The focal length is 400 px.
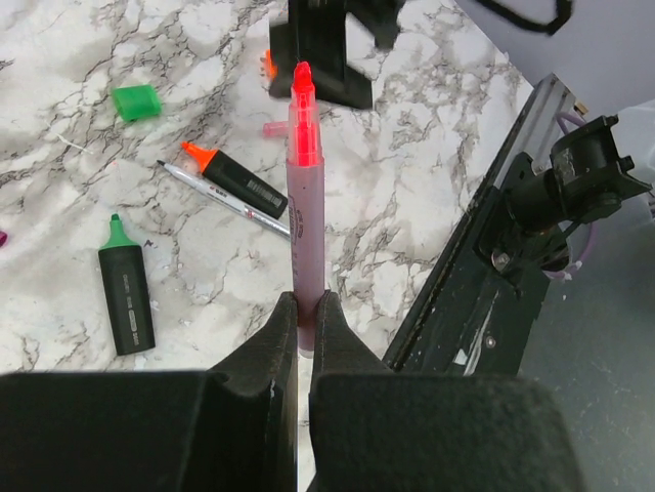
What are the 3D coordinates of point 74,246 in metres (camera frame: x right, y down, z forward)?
(-0.180, -0.003, 0.278)

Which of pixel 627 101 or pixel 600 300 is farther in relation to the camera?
pixel 627 101

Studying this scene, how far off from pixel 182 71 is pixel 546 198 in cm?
39.8

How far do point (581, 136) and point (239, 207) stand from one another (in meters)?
0.337

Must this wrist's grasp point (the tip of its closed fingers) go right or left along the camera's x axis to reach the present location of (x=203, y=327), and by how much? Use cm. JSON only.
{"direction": "left", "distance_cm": 8.9}

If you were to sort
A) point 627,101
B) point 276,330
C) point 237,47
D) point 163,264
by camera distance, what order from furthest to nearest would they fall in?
point 627,101, point 237,47, point 163,264, point 276,330

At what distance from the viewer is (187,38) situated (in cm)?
37.4

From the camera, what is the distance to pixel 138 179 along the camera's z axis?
313mm

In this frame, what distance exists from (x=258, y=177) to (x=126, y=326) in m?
0.159

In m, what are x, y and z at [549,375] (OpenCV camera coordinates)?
(0.245, 0.140, 0.446)

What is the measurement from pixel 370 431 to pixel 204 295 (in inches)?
11.62

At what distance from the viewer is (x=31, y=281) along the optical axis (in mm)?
261

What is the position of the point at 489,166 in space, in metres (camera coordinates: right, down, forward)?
(0.207, -0.110, 0.522)

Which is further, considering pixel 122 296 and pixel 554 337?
pixel 554 337

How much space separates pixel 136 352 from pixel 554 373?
1.415 feet

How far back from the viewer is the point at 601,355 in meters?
0.499

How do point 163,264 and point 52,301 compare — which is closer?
point 52,301

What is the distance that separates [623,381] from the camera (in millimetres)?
504

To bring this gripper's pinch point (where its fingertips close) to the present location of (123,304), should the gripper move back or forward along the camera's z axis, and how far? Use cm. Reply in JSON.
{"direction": "forward", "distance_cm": 11.9}

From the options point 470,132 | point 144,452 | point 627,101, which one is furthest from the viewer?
point 627,101

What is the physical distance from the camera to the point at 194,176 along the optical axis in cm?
33.2

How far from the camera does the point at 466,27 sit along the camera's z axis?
0.605 metres

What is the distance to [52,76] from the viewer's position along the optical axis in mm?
307

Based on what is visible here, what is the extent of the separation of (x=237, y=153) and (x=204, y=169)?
4.3cm

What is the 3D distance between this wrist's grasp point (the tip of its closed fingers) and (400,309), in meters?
0.253

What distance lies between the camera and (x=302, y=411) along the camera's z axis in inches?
1.76

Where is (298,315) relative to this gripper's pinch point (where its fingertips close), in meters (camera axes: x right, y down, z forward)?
(-0.004, 0.002, -0.018)
